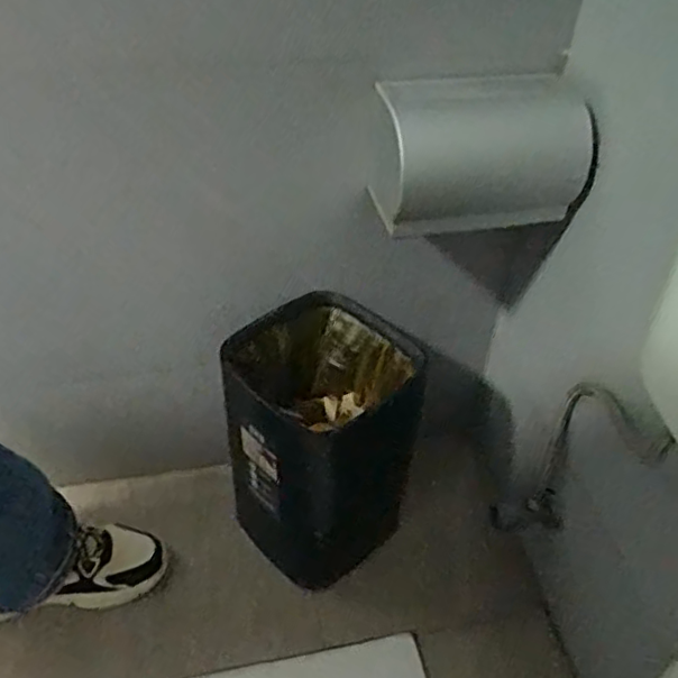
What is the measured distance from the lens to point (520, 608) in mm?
875

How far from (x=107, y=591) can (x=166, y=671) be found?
0.420ft

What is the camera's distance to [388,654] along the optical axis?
2.908ft

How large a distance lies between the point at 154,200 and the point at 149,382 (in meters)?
0.264

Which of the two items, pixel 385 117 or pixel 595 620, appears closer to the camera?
pixel 385 117

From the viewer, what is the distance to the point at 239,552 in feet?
3.164

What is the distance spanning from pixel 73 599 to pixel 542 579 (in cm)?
60.9

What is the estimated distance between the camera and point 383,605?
36.32 inches

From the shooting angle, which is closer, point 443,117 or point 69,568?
point 443,117

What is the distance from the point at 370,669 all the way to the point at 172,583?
29.1cm

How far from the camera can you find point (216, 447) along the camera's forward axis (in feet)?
3.221

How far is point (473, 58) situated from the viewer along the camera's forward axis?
714 millimetres

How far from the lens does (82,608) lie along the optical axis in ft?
2.955

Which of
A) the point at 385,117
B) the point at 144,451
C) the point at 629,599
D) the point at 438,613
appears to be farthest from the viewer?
the point at 144,451

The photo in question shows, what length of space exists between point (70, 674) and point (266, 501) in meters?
0.323

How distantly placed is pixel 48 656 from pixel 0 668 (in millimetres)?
55

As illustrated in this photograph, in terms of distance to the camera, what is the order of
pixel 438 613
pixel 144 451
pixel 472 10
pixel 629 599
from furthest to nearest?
1. pixel 144 451
2. pixel 438 613
3. pixel 629 599
4. pixel 472 10

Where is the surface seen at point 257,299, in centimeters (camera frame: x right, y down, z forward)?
(-10.6, -5.2, 88.9)

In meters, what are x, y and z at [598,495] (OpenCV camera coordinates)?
(0.313, 0.188, 0.823)

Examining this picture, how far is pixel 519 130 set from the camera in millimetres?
738

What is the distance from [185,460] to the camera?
3.320 ft

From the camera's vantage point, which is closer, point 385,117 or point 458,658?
point 385,117

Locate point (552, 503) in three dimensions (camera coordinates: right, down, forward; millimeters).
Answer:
(272, 209, 869)
